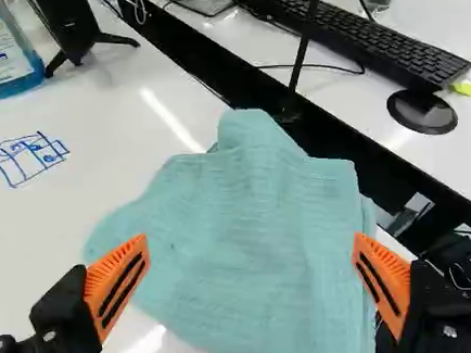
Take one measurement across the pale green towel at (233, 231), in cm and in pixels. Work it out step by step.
Real size ~ 23.6 cm
Edges: (150, 183), (373, 312)
Apparent size = sqrt((373 - 150)**2 + (312 - 183)**2) = 258 px
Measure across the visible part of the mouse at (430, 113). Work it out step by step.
Real size ~ 9.2 cm
Edges: (387, 105), (457, 119)
Apparent size = sqrt((457 - 387)**2 + (119 - 105)**2) = 71 px
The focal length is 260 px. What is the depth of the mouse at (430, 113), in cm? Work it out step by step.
Depth = focal length * real size / apparent size = 260 * 9.2 / 71 = 33.7 cm
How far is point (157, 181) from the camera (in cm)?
27.5
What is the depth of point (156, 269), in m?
0.220
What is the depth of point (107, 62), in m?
0.427
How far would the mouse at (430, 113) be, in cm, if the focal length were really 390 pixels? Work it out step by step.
Depth = focal length * real size / apparent size = 390 * 9.2 / 71 = 50.5 cm
